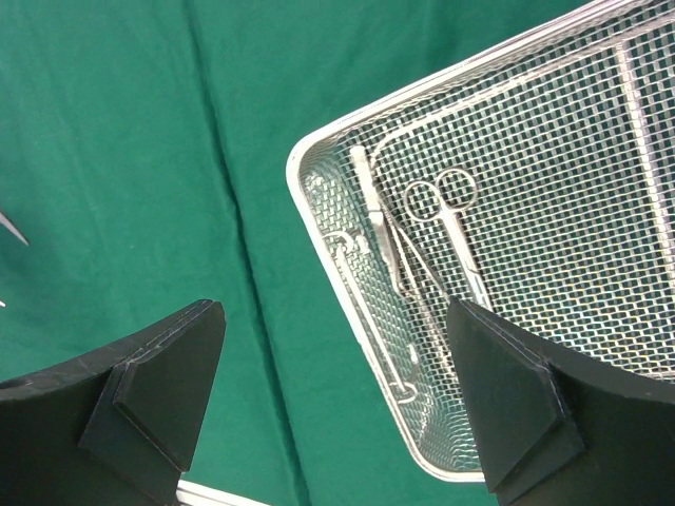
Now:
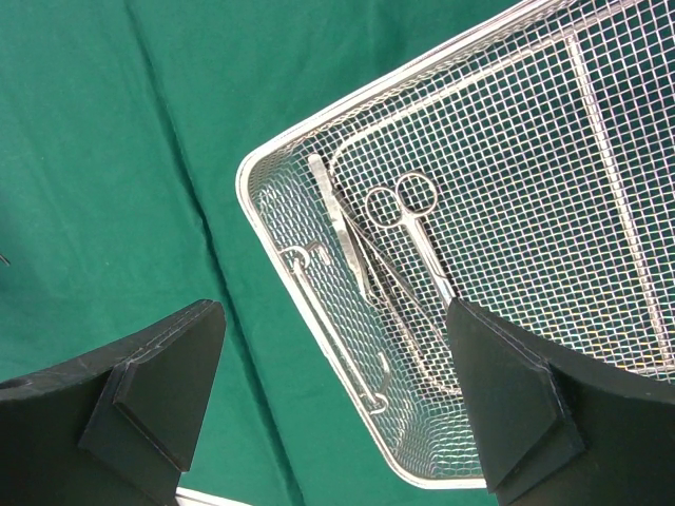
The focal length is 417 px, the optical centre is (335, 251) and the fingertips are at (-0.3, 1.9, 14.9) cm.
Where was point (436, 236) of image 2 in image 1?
[472, 232]
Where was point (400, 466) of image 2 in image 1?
[423, 458]
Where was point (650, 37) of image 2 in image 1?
out of view
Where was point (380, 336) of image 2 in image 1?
[406, 330]
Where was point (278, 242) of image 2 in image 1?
[321, 228]
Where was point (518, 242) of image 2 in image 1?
[552, 241]
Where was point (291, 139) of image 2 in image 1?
[340, 129]
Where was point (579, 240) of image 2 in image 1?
[612, 242]
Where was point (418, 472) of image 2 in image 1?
[440, 465]
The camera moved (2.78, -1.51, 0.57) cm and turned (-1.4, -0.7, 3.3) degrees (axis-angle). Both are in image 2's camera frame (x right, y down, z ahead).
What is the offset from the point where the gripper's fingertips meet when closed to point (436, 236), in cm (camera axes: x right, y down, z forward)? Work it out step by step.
Same point in image 1: (472, 232)
Lens distortion: small
Without the rotation = (472, 232) rotated by (1.4, 0.7, -3.3) degrees = (476, 214)
Disparity in x = 476 - 436 = 40 px
Pixels from centre = 476 - 335 = 141 px
Depth = (focal length × move right - pixels from centre × move ahead) / disparity = (417 × 2.78 - 141 × 0.57) / 40 = (1159.26 - 80.37) / 40 = 1078.89 / 40 = 27.0 cm
Right of the camera = (x - centre x) × depth / focal length = (436 - 335) × 27.0 / 417 = 6.5 cm
Down from the camera = (y - centre y) × depth / focal length = (236 - 251) × 27.0 / 417 = -1.0 cm
From the fingertips = (right, down, depth) - fingertips = (6.5, -1.0, 27.0) - (-0.3, 1.9, 14.9) = (6.8, -2.9, 12.1) cm
Between the fingers? no
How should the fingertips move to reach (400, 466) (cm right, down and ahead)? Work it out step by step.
Same point in image 1: (423, 458)
Lens distortion: small
Without the rotation = (423, 458) rotated by (1.4, 0.7, -3.3) degrees = (439, 441)
Disparity in x = 439 - 400 = 39 px
Pixels from centre = 439 - 335 = 104 px
Depth = (focal length × move right - pixels from centre × move ahead) / disparity = (417 × 2.78 - 104 × 0.57) / 39 = (1159.26 - 59.28) / 39 = 1099.98 / 39 = 28.2 cm
Right of the camera ≈ 4.5 cm
Down from the camera ≈ 14.7 cm
From the fingertips = (right, down, depth) - fingertips = (4.5, 14.7, 28.2) - (-0.3, 1.9, 14.9) = (4.8, 12.8, 13.3) cm
Between the fingers? no
